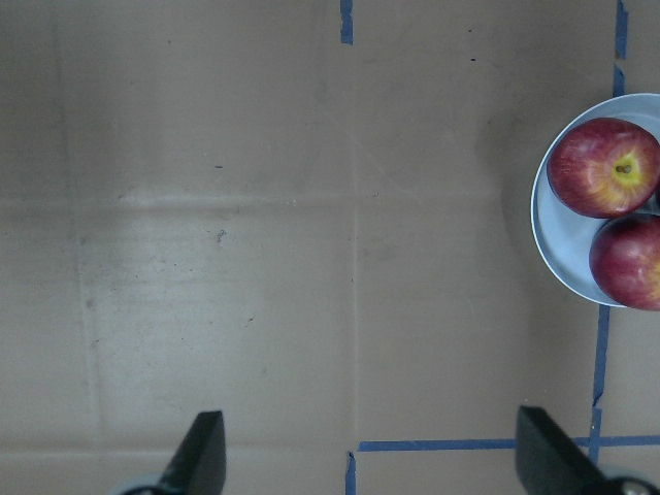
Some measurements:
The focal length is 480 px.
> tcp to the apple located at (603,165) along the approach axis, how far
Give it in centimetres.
20.8 cm
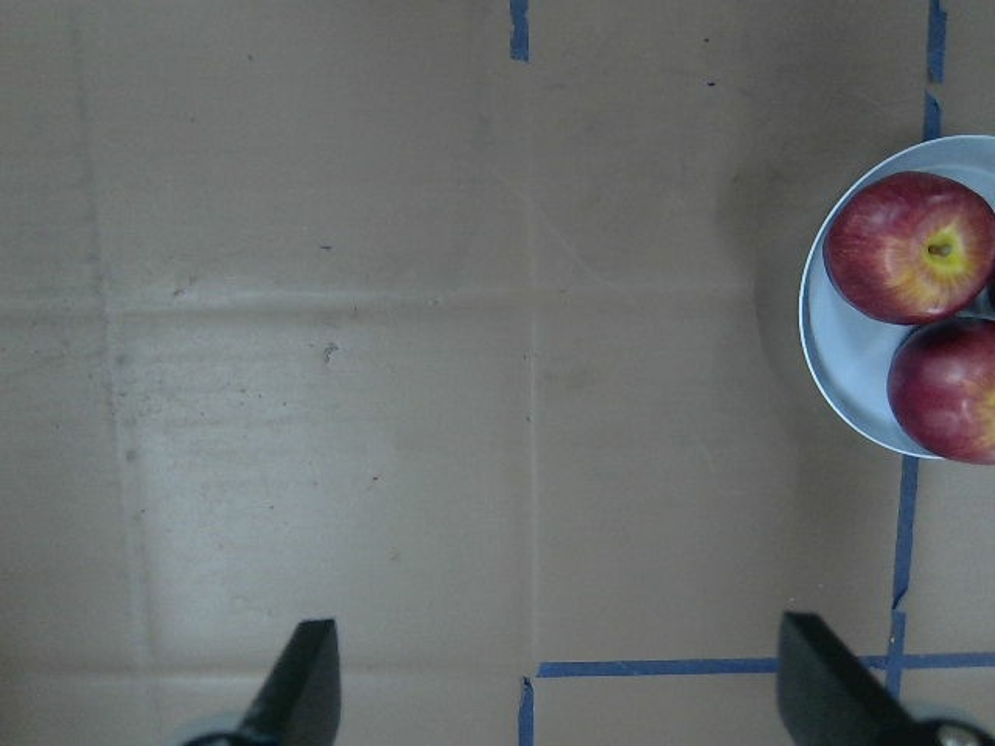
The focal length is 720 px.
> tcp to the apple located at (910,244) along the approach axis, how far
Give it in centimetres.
20.6 cm
